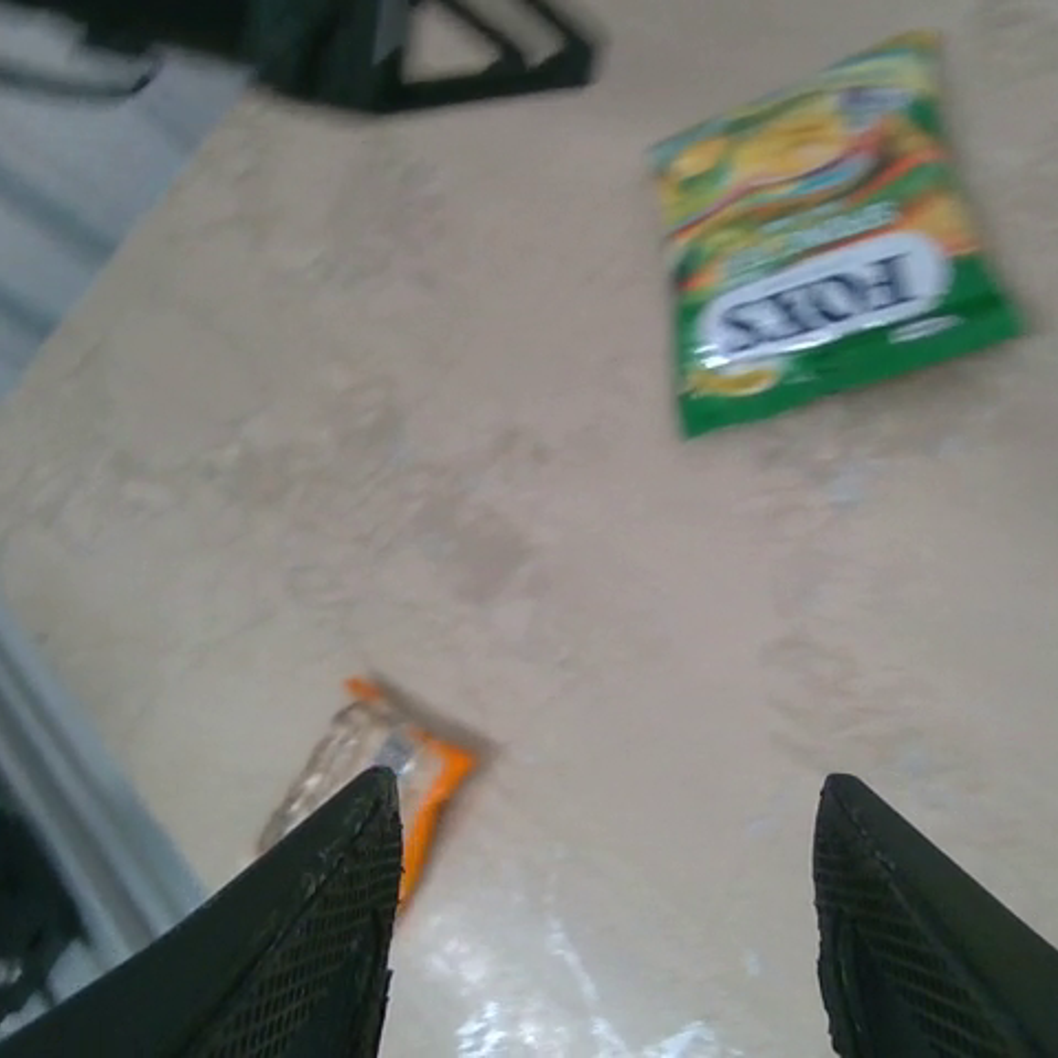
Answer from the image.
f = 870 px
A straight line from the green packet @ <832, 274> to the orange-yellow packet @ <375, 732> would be 27 centimetres long.
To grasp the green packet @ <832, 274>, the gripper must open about 12 centimetres.
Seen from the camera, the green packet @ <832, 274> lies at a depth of 35 centimetres.
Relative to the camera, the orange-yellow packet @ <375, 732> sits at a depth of 36 centimetres.
